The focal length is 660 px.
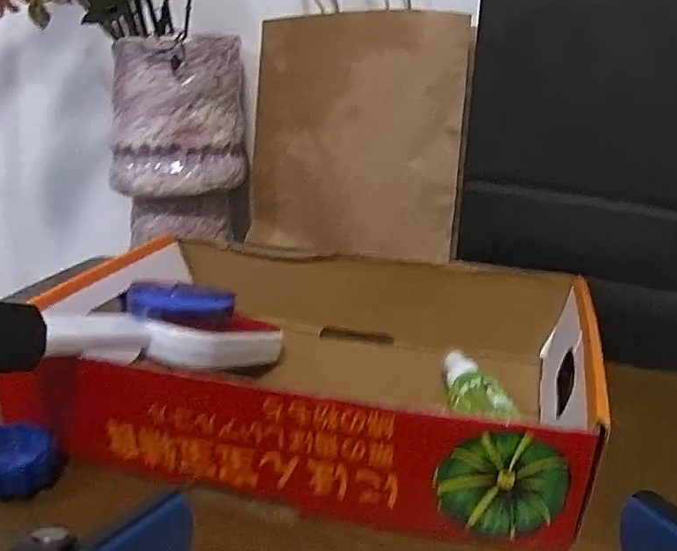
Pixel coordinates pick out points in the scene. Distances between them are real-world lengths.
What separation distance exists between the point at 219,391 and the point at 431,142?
0.32 metres

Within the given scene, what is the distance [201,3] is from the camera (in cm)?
64.6

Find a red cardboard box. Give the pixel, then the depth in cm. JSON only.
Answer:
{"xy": [317, 455], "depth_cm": 28.5}

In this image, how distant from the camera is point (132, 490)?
0.31m

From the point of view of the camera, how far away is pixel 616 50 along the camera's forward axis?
0.43 meters

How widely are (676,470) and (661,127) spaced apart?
0.809 ft

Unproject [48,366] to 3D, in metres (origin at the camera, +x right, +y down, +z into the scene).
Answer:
(-0.152, 0.044, 0.317)

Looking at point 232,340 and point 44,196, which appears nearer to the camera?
point 232,340

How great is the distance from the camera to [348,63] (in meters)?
0.55

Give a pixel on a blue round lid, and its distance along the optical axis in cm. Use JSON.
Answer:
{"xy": [181, 303], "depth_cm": 36.4}

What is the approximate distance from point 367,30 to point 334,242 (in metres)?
0.19

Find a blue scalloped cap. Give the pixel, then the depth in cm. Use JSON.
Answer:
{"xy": [13, 459], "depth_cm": 30.4}

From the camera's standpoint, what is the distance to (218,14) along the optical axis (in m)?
0.64

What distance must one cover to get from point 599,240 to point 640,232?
0.03 meters

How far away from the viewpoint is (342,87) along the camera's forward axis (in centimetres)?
55.9

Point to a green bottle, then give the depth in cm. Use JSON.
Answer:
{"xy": [479, 387], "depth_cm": 36.7}

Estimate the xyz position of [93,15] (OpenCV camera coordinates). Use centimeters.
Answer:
(-23.2, -24.4, 55.0)

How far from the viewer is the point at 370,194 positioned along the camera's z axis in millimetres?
553

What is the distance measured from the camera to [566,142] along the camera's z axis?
460mm

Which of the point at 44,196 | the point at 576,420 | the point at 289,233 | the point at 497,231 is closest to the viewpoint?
the point at 576,420

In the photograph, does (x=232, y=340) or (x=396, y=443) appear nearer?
(x=396, y=443)
